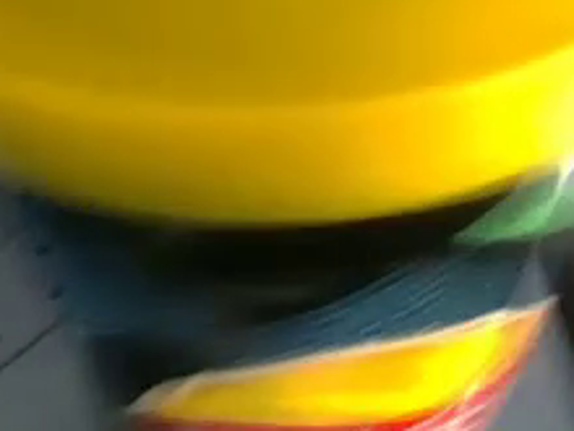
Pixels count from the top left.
Please tell me the depth of point [22, 312] as seen from the camera.
(A) 27.0cm
(B) 51.9cm
(C) 99.9cm
A
Please tell me the depth of point [530, 382] as seen from the camera.
(A) 27.2cm
(B) 16.7cm
A
Please tell me the depth of point [11, 403] as seen from the camera.
(A) 26.8cm
(B) 11.3cm
(C) 17.4cm
(D) 41.1cm
A
Please tell me the depth of point [1, 317] as seen from the camera.
(A) 43.4cm
(B) 26.4cm
(C) 71.6cm
B
Please tell me the depth of point [56, 385] as seen from the camera.
(A) 8.1cm
(B) 14.9cm
(C) 27.2cm
C
